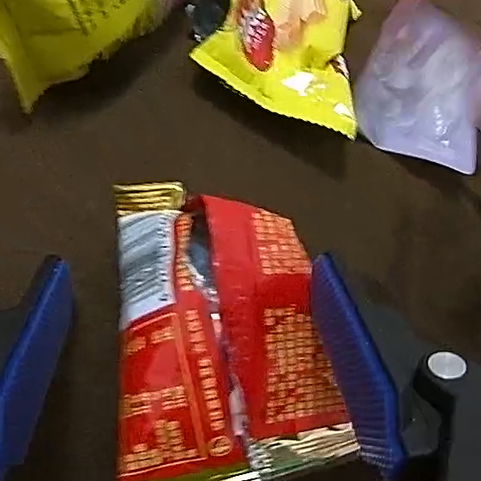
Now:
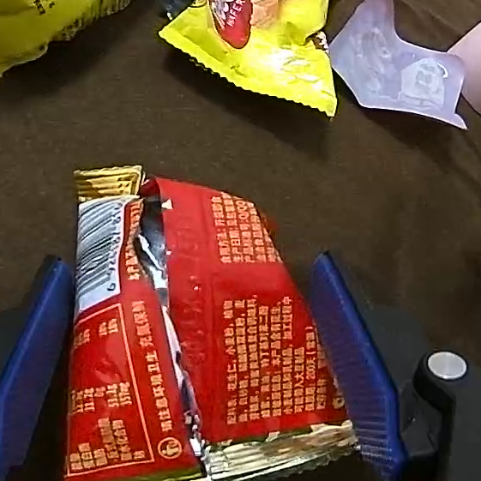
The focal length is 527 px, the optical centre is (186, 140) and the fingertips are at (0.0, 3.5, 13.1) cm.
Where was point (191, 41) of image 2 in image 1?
[221, 64]
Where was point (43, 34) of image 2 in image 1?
[84, 55]
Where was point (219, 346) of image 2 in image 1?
[262, 351]
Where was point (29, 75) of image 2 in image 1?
[69, 92]
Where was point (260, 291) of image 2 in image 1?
[297, 301]
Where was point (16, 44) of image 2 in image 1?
[58, 63]
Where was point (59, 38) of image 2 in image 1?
[98, 58]
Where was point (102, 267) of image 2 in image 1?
[152, 279]
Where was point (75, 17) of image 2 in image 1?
[114, 38]
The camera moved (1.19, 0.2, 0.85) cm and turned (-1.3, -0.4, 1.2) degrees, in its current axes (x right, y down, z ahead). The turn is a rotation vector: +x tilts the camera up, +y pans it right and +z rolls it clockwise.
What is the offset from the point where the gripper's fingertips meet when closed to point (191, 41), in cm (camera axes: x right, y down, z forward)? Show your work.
In image 1: (221, 64)
Lens distortion: small
Corrected for the turn = (221, 64) rotated by (1.3, 0.4, -1.2) degrees = (223, 51)
Shift in x = 223 - 191 = 32 px
Pixels from centre = 223 - 186 = 37 px
Depth = (focal length * move right - pixels from centre * move ahead) / shift = (527 * 1.19 - 37 * 0.85) / 32 = (627.13 - 31.45) / 32 = 595.68 / 32 = 18.6 cm
Right of the camera = (x - centre x) * depth / focal length = (191 - 186) * 18.6 / 527 = 0.2 cm
Down from the camera = (y - centre y) * depth / focal length = (41 - 140) * 18.6 / 527 = -3.5 cm
Offset = (right, down, depth) - fingertips = (0.2, -3.5, 18.6) - (0.0, 3.5, 13.1) = (0.2, -7.0, 5.5) cm
Between the fingers? no
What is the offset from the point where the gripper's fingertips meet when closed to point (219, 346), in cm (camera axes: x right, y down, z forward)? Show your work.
In image 1: (262, 351)
Lens distortion: noticeable, but triangulation still works here
Corrected for the turn = (262, 351) rotated by (1.3, 0.4, -1.2) degrees = (269, 336)
Shift in x = 269 - 219 = 50 px
Pixels from centre = 269 - 186 = 83 px
Depth = (focal length * move right - pixels from centre * move ahead) / shift = (527 * 1.19 - 83 * 0.85) / 50 = (627.13 - 70.55) / 50 = 556.58 / 50 = 11.1 cm
Right of the camera ≈ 0.7 cm
Down from the camera ≈ 4.6 cm
Offset = (right, down, depth) - fingertips = (0.7, 4.6, 11.1) - (0.0, 3.5, 13.1) = (0.7, 1.1, -2.0) cm
Between the fingers? yes
